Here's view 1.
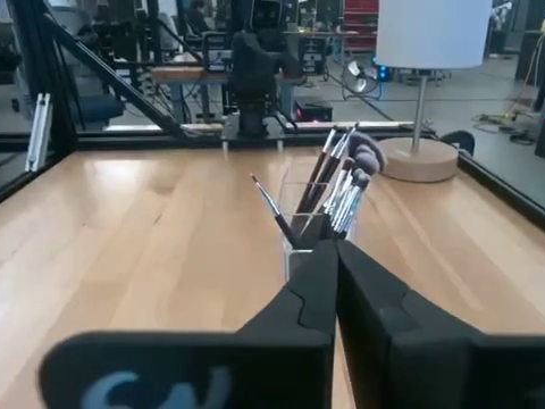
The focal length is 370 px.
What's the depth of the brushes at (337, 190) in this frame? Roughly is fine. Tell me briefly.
Close to 33 cm.
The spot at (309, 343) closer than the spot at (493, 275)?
Yep
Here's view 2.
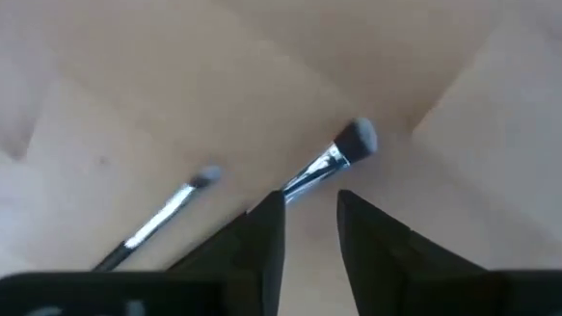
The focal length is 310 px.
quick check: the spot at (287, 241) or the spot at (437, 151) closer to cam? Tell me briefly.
The closer one is the spot at (437, 151).
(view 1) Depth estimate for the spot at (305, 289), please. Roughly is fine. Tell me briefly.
It's roughly 7 cm from the lens.
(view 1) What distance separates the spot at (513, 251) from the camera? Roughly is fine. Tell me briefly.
It's 41 cm away.
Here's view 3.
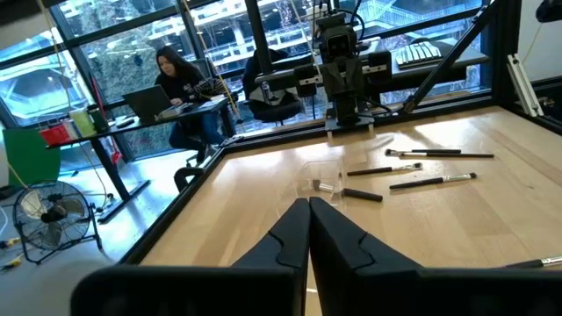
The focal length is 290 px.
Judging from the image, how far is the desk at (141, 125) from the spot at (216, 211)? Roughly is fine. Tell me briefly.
I'd say 227 cm.
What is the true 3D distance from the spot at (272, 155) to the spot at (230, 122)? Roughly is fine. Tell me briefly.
My estimate is 221 cm.
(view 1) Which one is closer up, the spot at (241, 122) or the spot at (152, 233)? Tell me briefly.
The spot at (152, 233) is closer.
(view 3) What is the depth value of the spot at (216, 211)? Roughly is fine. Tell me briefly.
I'd estimate 55 cm.
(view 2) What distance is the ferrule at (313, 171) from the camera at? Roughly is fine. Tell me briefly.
Its depth is about 13 cm.
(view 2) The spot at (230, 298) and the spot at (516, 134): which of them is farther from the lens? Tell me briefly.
The spot at (516, 134).
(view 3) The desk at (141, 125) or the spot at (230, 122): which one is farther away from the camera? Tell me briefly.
My answer is the spot at (230, 122).
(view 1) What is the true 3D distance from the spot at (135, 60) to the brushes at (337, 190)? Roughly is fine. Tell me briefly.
Looks like 217 cm.
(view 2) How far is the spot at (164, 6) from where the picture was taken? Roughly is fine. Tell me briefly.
Depth: 12 cm.
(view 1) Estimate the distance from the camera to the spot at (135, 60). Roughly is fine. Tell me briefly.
216 cm from the camera.
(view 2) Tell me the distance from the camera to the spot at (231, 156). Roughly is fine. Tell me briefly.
Looks like 14 cm.
